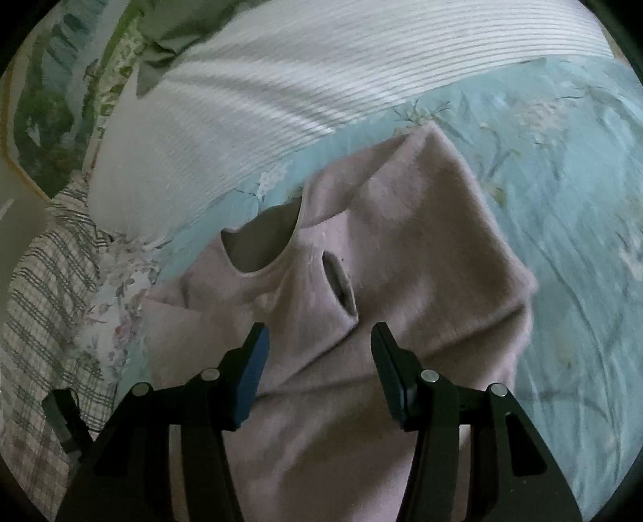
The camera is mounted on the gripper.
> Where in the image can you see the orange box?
not found
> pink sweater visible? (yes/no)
yes
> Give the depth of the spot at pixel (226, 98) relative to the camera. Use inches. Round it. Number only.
13
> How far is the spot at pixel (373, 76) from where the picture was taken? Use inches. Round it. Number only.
11
